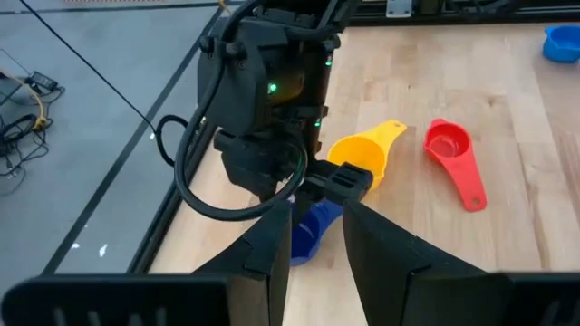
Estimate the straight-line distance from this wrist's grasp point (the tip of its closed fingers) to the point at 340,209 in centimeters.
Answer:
28.2

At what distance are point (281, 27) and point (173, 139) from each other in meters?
1.663

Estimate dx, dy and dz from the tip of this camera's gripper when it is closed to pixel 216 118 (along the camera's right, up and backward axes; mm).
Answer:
(-69, 56, -118)

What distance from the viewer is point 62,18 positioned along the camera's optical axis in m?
3.115

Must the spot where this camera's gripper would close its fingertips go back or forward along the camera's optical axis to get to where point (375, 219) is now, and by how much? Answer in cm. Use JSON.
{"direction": "back", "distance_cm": 2.2}

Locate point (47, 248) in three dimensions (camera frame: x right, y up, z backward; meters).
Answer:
(-1.292, -0.436, -1.532)

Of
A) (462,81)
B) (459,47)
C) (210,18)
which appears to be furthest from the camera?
(210,18)

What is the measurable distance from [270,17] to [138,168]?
5.748 feet

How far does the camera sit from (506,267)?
34.5 cm

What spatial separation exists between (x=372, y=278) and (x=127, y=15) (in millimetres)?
3618

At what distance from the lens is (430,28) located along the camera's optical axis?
619mm

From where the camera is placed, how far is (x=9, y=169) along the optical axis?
6.351ft

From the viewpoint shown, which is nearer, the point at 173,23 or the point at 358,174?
the point at 358,174

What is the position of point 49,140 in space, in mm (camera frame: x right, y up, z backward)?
(-1703, 177, -2035)

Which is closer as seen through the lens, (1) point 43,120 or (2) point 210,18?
(1) point 43,120

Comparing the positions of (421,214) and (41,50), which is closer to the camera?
(421,214)

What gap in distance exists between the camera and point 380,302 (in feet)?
0.242

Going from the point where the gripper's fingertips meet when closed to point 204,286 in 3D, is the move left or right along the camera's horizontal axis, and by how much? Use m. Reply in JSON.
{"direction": "left", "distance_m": 0.021}

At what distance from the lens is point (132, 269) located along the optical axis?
0.413 meters

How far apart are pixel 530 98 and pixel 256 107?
50.1cm

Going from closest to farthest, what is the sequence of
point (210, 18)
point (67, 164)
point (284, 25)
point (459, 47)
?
point (284, 25), point (459, 47), point (67, 164), point (210, 18)

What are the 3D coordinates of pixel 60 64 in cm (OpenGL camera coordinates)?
(-207.2, 90.6, -259.1)

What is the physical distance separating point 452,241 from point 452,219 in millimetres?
31

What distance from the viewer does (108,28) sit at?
9.240ft

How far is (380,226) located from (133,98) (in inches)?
95.05

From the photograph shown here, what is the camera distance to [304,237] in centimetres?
36.6

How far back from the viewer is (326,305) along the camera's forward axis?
35.6cm
